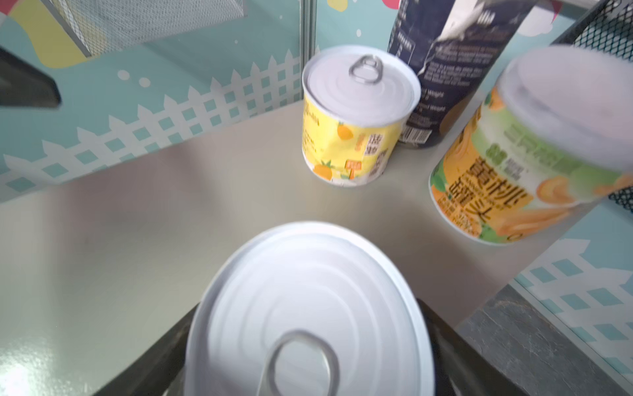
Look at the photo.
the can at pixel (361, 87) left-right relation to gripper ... Right.
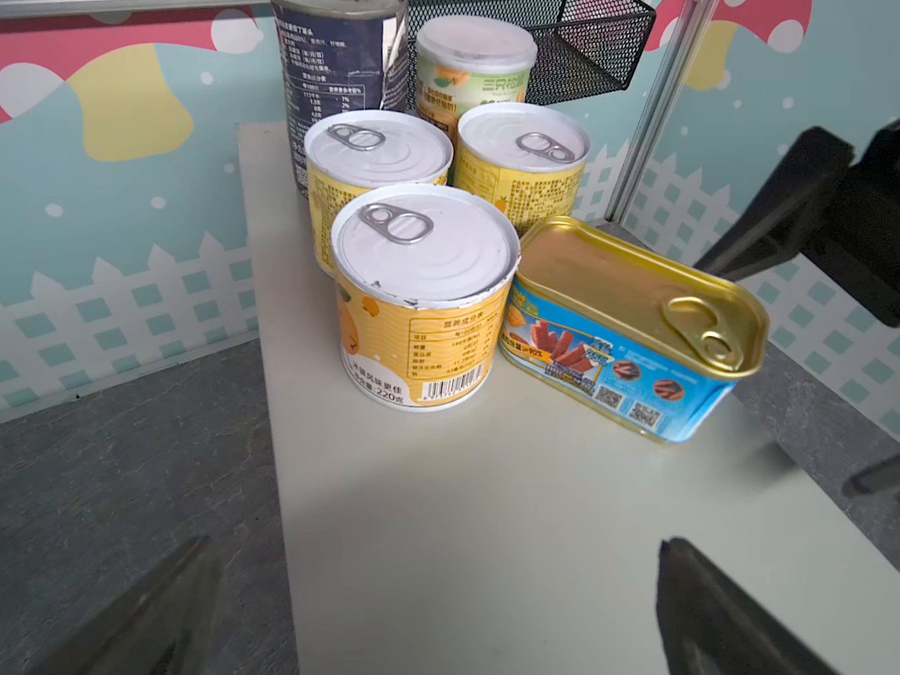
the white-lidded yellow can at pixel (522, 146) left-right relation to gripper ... Right.
